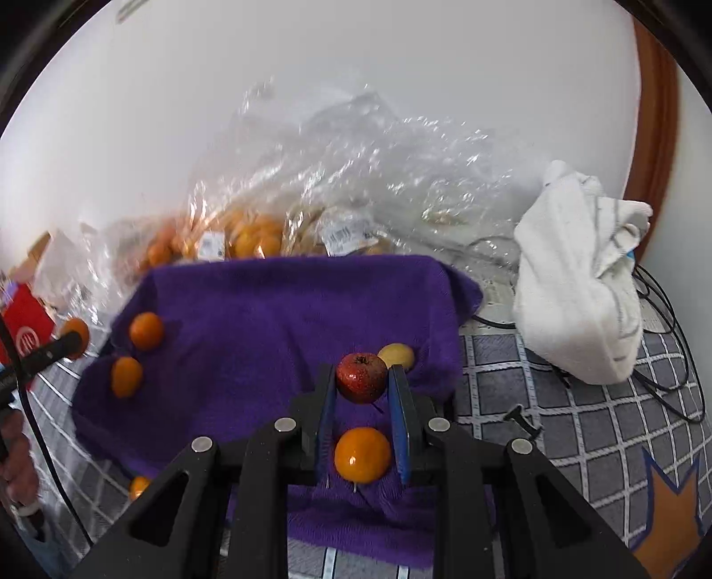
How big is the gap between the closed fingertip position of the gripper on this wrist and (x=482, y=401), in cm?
9.7

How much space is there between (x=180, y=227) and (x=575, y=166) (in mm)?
599

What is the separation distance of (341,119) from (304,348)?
264 millimetres

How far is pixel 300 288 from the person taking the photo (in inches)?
9.71

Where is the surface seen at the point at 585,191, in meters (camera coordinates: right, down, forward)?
(0.196, -0.098, 0.166)

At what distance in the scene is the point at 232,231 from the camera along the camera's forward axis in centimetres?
30.4

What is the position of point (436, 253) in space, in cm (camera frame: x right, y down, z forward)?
(7.5, -5.0, 26.7)

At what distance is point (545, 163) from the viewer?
0.28 m

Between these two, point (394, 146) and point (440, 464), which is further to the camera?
point (394, 146)

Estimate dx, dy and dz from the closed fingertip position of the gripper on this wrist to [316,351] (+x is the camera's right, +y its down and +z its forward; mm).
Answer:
(-36, 1, 79)

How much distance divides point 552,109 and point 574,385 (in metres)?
0.34

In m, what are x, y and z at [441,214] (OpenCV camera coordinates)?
(0.088, -0.098, 0.283)

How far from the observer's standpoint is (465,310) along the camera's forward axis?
0.725ft

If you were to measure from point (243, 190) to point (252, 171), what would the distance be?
2.8 centimetres

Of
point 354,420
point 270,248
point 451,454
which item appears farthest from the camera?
point 270,248

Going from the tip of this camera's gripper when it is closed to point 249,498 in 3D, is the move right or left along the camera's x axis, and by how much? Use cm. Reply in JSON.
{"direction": "left", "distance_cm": 2.7}

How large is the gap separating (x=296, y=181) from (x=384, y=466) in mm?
310

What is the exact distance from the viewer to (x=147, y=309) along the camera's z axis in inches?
9.62

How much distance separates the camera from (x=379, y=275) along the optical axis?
230 mm

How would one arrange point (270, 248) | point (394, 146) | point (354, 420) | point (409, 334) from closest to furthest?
point (354, 420) < point (409, 334) < point (394, 146) < point (270, 248)

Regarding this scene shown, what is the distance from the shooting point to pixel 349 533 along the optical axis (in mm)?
94

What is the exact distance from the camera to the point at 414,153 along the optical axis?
0.835 ft

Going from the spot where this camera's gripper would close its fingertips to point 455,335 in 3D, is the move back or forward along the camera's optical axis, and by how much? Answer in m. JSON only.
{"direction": "forward", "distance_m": 0.042}

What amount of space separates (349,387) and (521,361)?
145 millimetres

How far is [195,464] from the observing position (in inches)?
2.17

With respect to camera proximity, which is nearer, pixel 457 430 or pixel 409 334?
pixel 457 430

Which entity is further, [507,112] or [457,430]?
[507,112]
